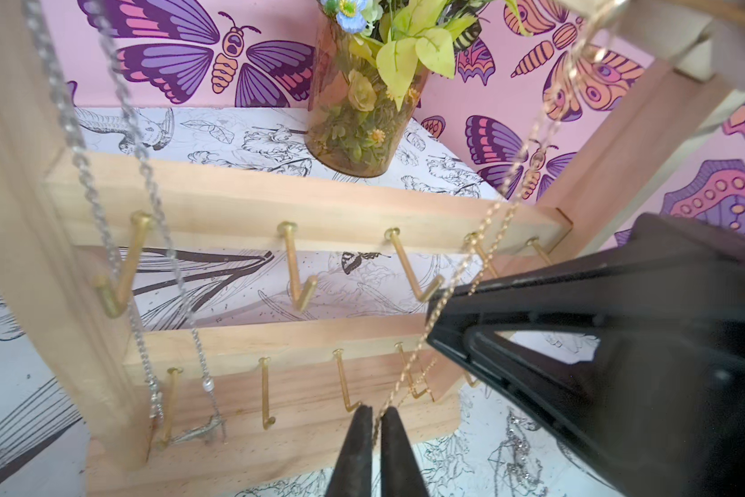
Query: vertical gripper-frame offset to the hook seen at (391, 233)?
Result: up 42mm
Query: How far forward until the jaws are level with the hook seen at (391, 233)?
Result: 44mm
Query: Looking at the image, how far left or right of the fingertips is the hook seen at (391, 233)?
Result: right 5mm
